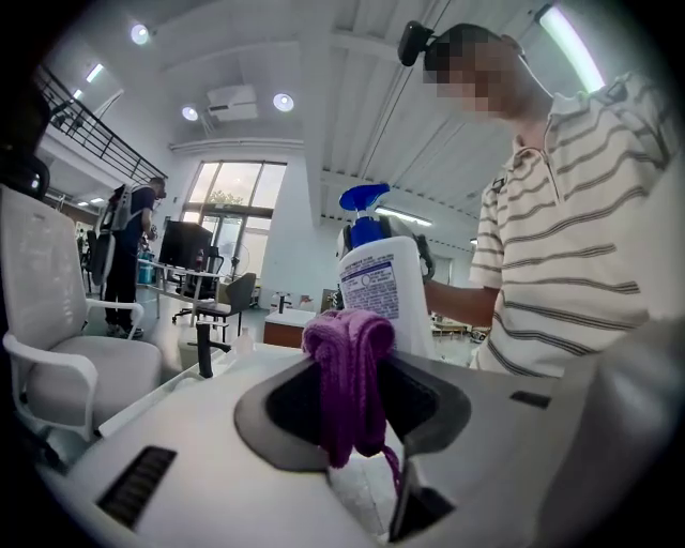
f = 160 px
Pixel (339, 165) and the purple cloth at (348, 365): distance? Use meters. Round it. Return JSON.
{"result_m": 2.7}
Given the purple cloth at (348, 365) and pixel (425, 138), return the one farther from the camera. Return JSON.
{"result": "pixel (425, 138)"}
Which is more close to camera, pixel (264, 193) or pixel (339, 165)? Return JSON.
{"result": "pixel (339, 165)"}
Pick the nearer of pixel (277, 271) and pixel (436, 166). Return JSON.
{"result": "pixel (436, 166)"}
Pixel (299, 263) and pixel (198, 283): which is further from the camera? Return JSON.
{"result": "pixel (299, 263)"}
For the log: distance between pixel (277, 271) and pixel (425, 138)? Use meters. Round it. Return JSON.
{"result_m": 4.0}
